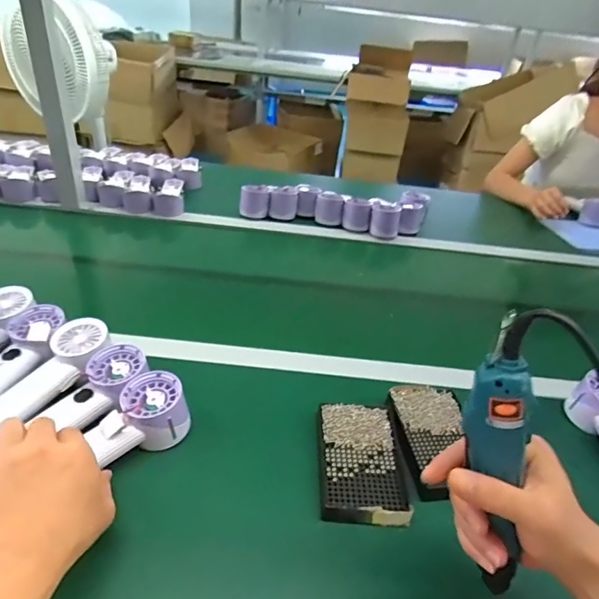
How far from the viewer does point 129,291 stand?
3.603 ft

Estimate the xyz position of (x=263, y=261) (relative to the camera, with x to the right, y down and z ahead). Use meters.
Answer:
(-0.090, -0.094, 1.126)

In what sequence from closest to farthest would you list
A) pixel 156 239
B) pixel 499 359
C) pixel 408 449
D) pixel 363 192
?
pixel 499 359
pixel 408 449
pixel 156 239
pixel 363 192

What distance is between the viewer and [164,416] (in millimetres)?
473

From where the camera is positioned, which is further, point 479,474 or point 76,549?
point 76,549

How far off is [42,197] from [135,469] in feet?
2.525

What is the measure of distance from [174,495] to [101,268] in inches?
28.38

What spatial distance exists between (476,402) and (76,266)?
1.022 meters

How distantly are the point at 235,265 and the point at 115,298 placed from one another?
0.994 feet

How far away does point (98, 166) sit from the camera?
1.157m

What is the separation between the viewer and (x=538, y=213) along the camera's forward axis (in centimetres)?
123.8

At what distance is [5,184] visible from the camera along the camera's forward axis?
0.990m

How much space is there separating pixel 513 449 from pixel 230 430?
34.8 centimetres

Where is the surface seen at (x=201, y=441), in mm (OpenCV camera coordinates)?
(-119, 172, 545)

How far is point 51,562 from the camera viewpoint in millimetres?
320

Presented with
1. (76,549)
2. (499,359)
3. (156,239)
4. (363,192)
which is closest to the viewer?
(499,359)

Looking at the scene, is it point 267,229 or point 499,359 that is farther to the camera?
point 267,229

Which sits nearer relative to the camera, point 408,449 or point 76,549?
point 76,549

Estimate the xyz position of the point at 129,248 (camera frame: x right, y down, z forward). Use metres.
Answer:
(-0.400, -0.121, 1.065)

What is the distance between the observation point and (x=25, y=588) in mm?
300

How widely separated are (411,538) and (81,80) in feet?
4.479

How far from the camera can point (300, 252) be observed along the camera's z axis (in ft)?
3.648

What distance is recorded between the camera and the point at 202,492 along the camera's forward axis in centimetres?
52.7
